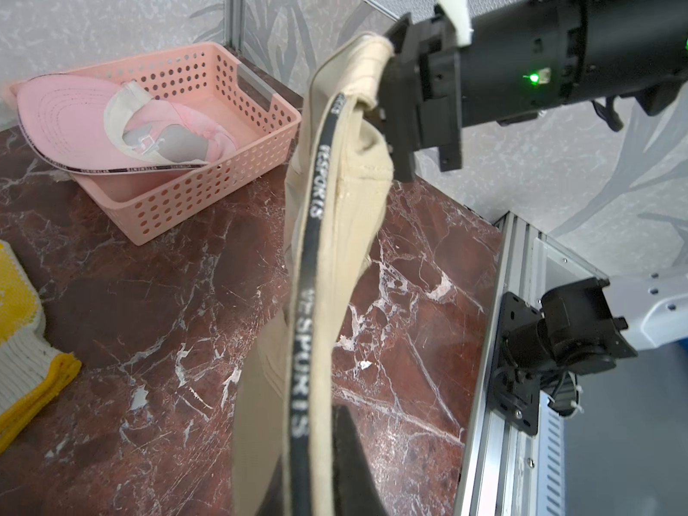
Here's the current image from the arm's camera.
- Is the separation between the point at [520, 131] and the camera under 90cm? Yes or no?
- yes
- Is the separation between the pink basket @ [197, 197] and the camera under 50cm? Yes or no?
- yes
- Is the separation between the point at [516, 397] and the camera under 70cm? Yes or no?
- yes
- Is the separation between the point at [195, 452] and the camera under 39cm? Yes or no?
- yes
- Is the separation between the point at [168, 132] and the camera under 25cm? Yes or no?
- no
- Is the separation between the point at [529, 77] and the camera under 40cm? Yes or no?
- yes
